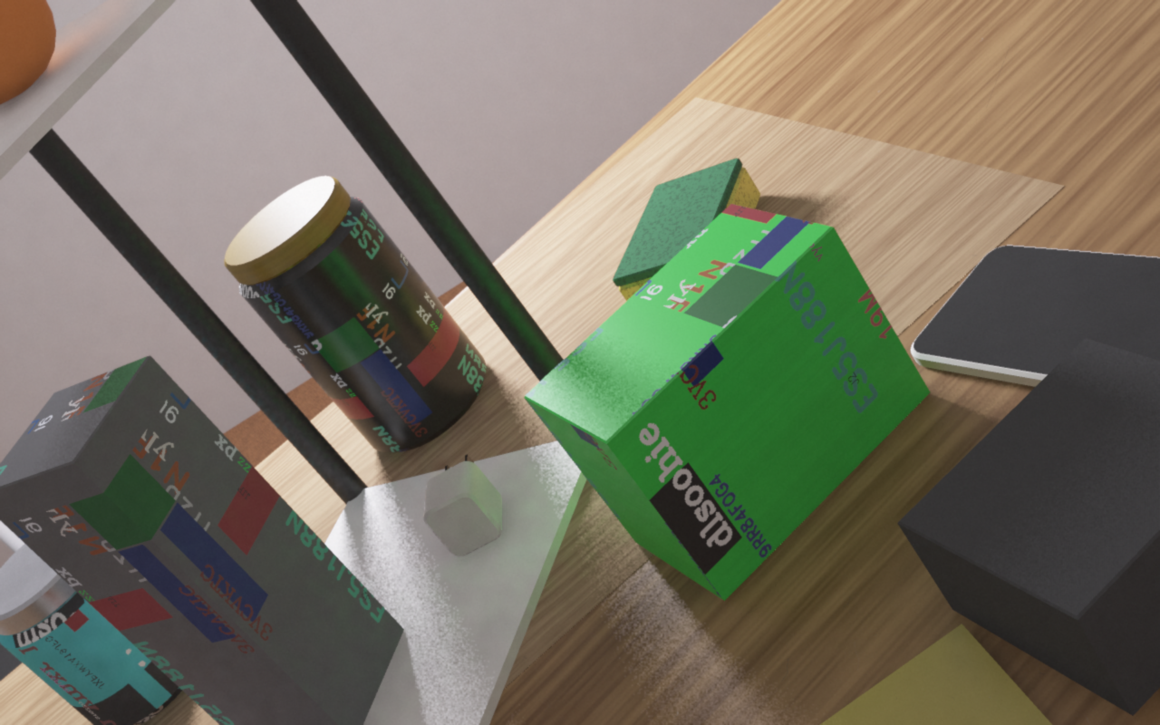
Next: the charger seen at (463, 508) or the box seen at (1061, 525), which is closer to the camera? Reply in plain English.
Going with the box.
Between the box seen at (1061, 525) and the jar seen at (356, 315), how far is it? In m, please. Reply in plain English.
About 0.449 m, straight-line.
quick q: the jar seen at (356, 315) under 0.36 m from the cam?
No.
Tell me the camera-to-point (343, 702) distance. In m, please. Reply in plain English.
That's 0.669 m.
